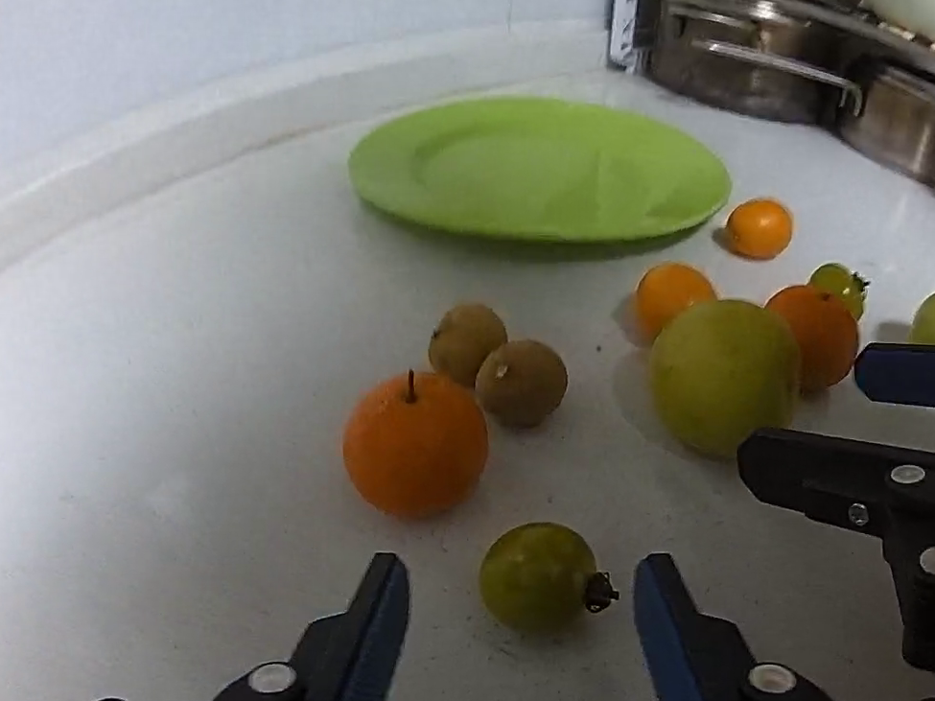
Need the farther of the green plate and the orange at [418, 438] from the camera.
the green plate
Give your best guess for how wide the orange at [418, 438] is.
about 4.2 centimetres
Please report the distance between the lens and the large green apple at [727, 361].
about 16.6 centimetres
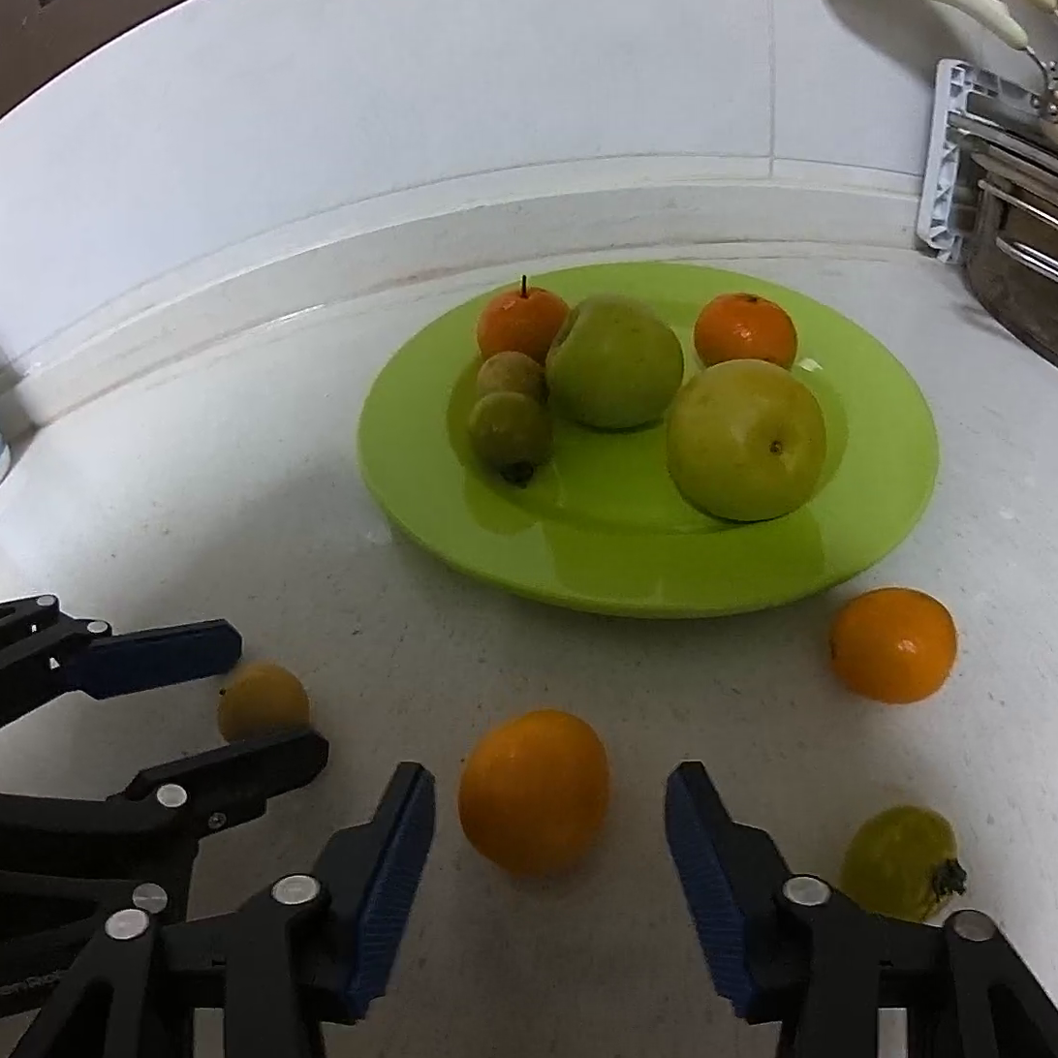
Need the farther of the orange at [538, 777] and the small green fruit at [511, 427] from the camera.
the small green fruit
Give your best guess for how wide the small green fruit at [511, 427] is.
about 3.1 centimetres
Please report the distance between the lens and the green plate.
about 18.3 centimetres
